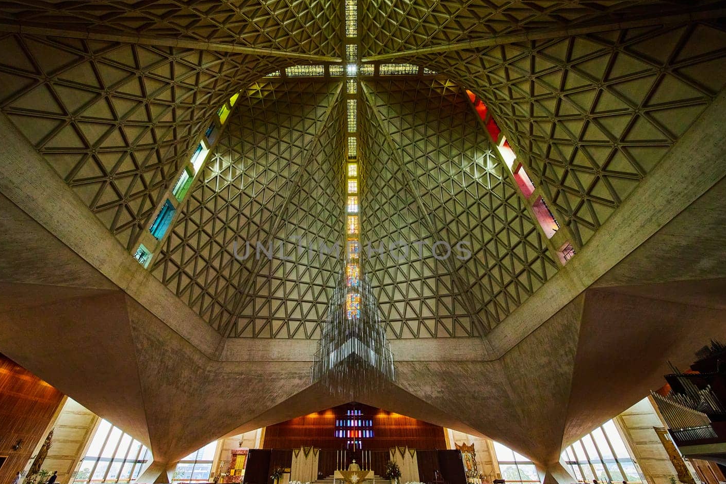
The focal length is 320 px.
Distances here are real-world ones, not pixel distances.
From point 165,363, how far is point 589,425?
22.3m

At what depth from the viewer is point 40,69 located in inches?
299

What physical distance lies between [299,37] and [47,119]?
10.1 meters

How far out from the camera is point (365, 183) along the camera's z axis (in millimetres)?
24428

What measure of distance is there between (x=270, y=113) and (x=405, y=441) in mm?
27181

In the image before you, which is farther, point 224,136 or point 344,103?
point 344,103

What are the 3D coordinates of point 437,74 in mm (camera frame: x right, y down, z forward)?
(4119, -9396, 18422)

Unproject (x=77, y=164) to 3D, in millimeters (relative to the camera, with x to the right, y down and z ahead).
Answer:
(-8341, -2256, 9045)

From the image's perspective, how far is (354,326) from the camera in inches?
723

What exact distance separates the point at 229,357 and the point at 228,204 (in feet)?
29.8

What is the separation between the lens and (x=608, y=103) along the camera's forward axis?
33.4 ft

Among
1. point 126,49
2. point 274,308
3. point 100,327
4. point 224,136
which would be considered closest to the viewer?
point 126,49

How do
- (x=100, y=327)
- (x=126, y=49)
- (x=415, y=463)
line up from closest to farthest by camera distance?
(x=126, y=49) < (x=100, y=327) < (x=415, y=463)

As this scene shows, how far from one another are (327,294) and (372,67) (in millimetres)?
14500

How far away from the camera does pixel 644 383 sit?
16294mm

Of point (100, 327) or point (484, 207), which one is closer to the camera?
point (100, 327)

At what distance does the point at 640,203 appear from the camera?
9.99 metres

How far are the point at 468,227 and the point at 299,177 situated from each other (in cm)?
1031

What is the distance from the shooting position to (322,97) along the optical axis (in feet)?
64.4

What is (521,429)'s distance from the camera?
18.2 meters

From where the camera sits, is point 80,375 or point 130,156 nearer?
point 130,156

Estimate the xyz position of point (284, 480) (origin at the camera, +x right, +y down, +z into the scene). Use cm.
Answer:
(-594, 1791, 2351)

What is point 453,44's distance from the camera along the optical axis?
42.7ft
